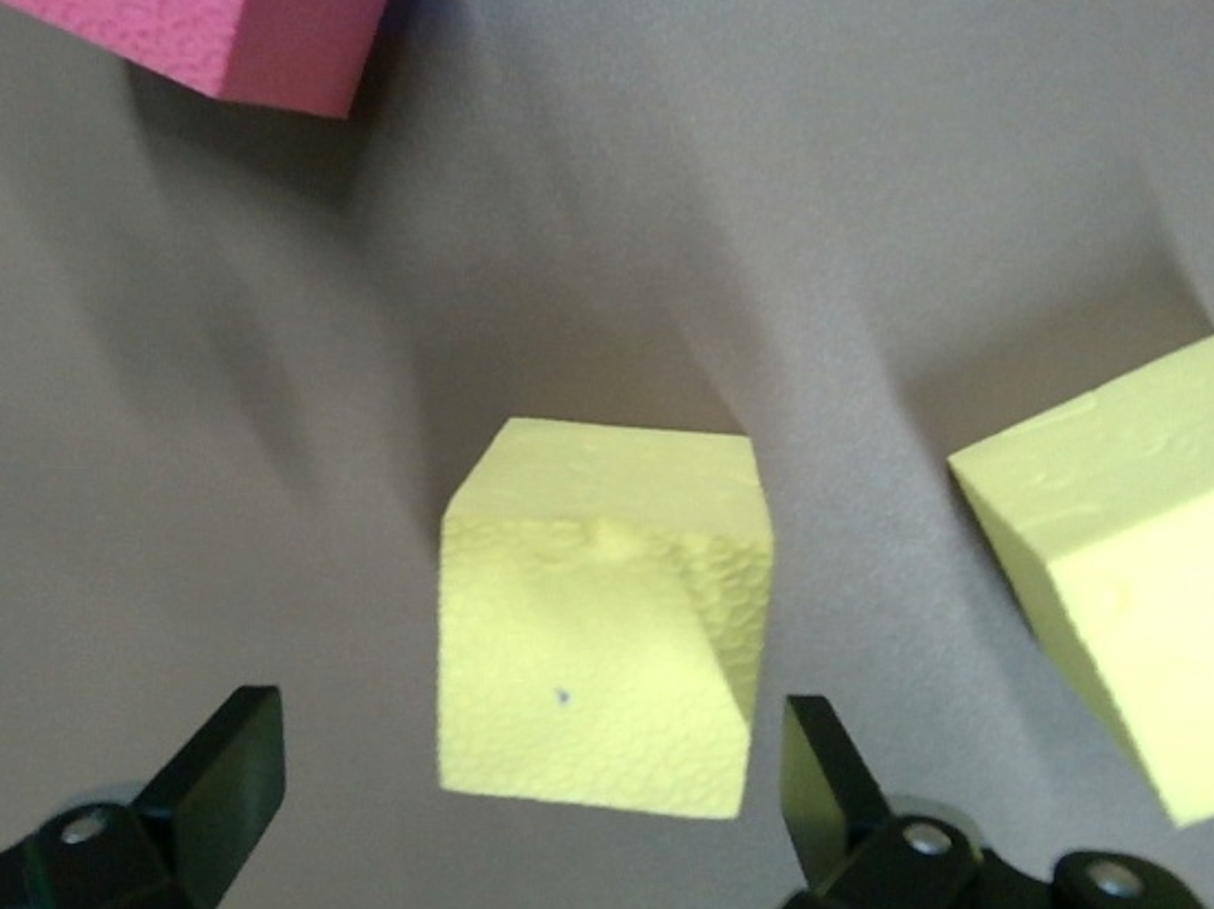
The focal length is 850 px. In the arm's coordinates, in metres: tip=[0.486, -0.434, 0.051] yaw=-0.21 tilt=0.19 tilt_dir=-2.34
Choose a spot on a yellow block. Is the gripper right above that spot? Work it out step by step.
Yellow block: pixel (605, 651)
Where the gripper would land: (534, 737)
Gap right in the picture ≈ 0.015 m
Gap up in the picture ≈ 0.023 m
Picture right, in the arm's axes = (cos(yaw), sin(yaw)) = (cos(-0.21), sin(-0.21)) = (0.978, -0.208)
Picture up, in the arm's axes = (-sin(yaw), cos(yaw)) = (0.208, 0.978)
Move = gap right × picture right + gap up × picture up = 0.015 × (0.978, -0.208) + 0.023 × (0.208, 0.978) = (0.019, 0.019) m
Target = tip + move = (0.486, -0.434) + (0.019, 0.019) = (0.505, -0.415) m
Distance to move = √(0.019² + 0.019²) = 0.027 m
Lined up (within 0.02 m)? 0.027 ≥ 0.02, so no
